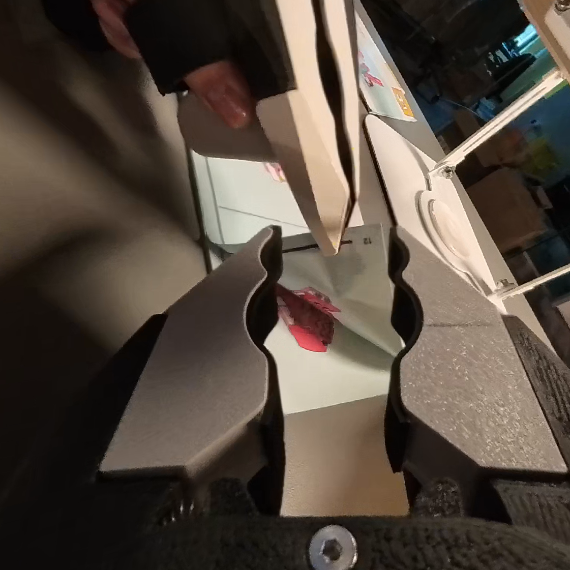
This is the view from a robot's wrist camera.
camera-nearest of the spot at pixel (472, 218) and the spot at pixel (372, 188) = The spot at pixel (372, 188)
how much farther the spot at pixel (400, 93) is than the spot at pixel (385, 511) = 28.8 centimetres
farther one between the spot at pixel (402, 389) and the spot at pixel (350, 119) = The spot at pixel (350, 119)
the spot at pixel (189, 455) distance from lens = 6.9 centimetres
